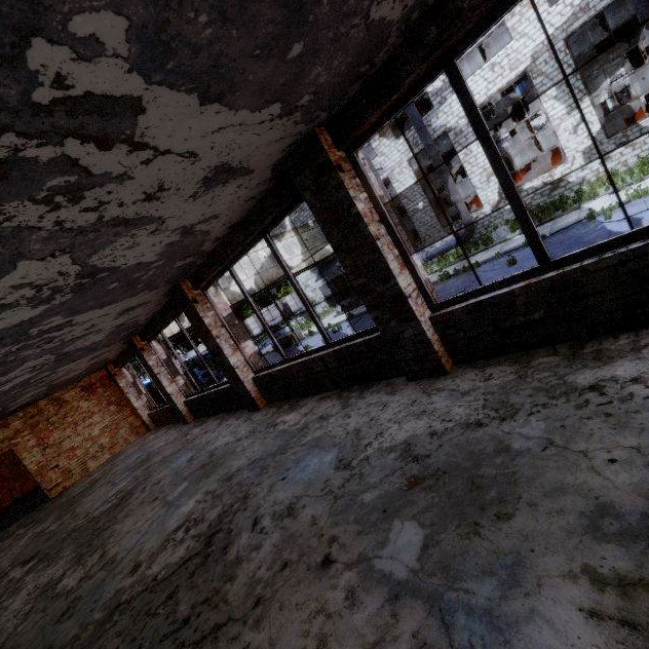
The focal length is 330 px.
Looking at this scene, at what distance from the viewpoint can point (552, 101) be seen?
16.6 m

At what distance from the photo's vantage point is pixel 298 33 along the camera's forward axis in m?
2.16

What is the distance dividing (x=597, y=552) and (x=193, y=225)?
471 cm

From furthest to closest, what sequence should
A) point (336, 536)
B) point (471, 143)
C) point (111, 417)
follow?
point (471, 143) → point (111, 417) → point (336, 536)

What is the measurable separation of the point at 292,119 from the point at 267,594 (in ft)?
13.1

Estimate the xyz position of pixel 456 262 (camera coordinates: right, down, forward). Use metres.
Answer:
(7.28, -3.42, 18.11)

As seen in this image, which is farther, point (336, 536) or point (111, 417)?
point (111, 417)

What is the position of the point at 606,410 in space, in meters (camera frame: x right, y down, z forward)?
(1.93, 0.59, 2.24)

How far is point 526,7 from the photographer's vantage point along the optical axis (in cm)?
1574

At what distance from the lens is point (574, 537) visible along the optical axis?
164 cm

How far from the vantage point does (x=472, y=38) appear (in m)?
2.74

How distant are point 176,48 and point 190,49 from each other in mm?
87

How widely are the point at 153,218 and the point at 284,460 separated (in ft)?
10.6

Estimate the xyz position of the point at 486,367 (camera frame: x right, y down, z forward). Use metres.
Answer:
(1.79, 0.47, 3.64)

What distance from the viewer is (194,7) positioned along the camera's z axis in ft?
5.34

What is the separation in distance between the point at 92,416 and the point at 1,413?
10.6 feet

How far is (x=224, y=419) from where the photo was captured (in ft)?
27.1

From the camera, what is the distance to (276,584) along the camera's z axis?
2.40 m

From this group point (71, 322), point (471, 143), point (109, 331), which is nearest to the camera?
point (71, 322)

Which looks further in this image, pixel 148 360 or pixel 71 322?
pixel 148 360

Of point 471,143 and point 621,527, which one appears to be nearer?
point 621,527

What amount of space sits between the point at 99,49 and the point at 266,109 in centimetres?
143

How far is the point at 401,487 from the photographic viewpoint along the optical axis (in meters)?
2.63
